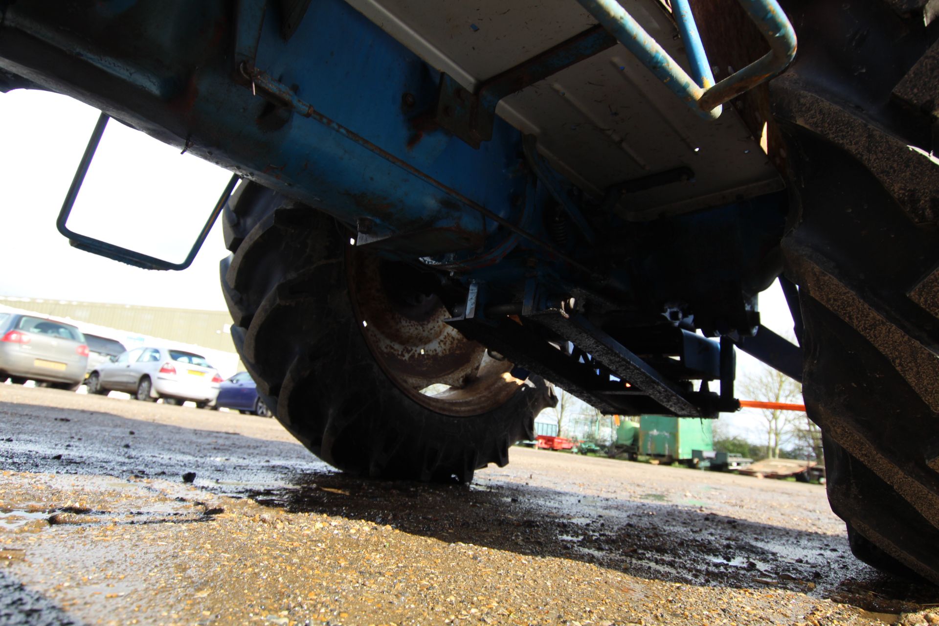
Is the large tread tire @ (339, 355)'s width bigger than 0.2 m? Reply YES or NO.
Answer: YES
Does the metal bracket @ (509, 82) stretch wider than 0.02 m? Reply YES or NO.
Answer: YES
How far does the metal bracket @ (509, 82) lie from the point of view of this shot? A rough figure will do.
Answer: 1.6 m
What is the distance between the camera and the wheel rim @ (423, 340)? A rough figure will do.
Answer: 2.7 m
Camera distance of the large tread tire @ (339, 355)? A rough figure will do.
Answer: 2.2 m
